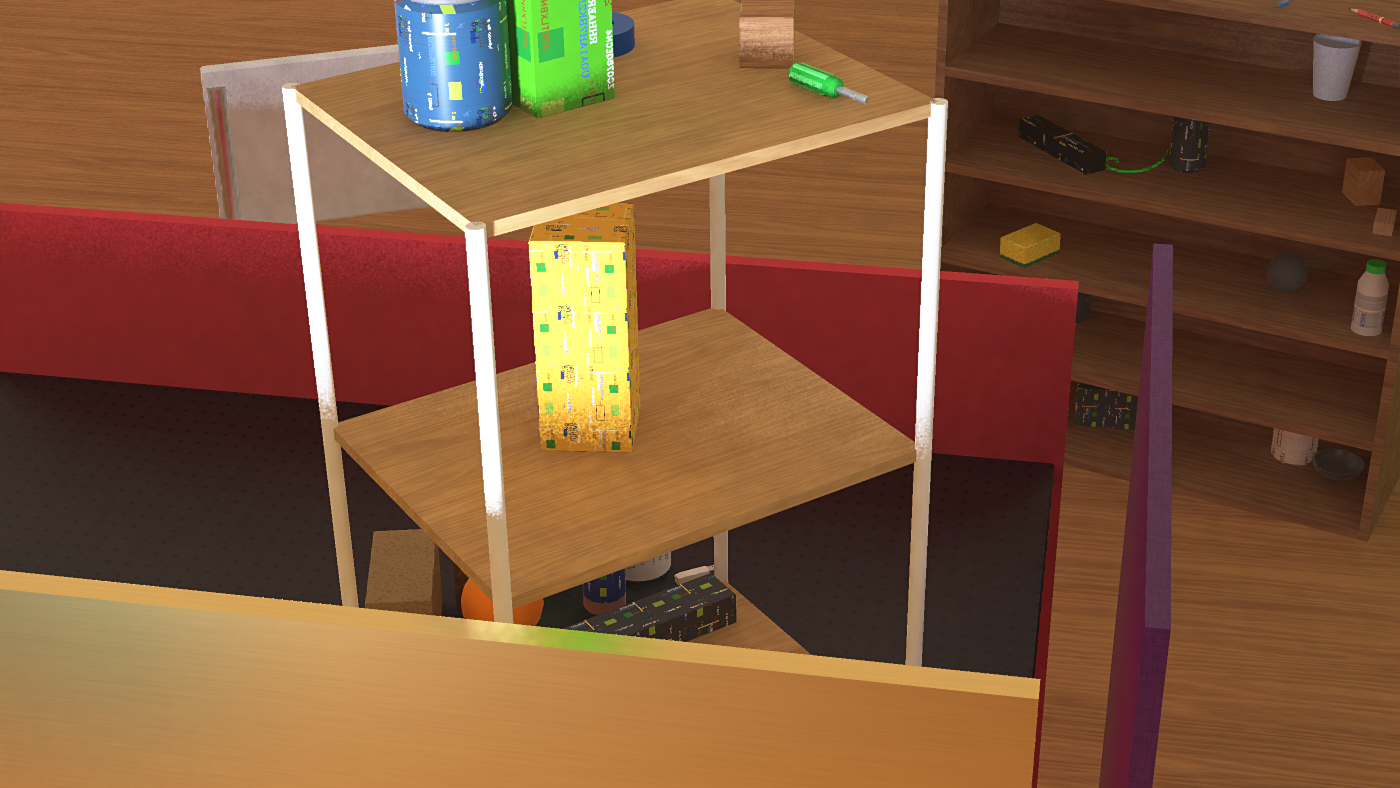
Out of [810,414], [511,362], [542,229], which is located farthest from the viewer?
[511,362]

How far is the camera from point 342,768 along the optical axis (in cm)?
141.3

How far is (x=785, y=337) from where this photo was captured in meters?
2.391

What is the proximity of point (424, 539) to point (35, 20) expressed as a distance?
4.346m

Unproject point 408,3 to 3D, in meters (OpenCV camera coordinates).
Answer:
(-0.215, -0.288, 1.574)

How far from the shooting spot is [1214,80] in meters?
3.540

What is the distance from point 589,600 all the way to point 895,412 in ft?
1.502

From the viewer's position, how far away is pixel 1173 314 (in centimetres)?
388.4

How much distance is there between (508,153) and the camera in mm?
1578

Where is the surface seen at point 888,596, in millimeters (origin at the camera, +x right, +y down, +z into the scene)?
(193, 207, 2183)

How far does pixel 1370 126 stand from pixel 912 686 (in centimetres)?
234.4

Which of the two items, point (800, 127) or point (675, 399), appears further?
point (675, 399)

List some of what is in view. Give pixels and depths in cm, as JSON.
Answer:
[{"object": "box", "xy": [586, 330], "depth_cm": 175.3}, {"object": "cube", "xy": [767, 33], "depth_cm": 170.6}]

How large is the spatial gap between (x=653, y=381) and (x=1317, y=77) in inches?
75.51

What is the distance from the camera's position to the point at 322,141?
3.373m

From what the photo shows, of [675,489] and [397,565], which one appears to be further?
[397,565]

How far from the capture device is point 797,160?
16.620 ft

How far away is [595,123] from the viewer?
1626 mm
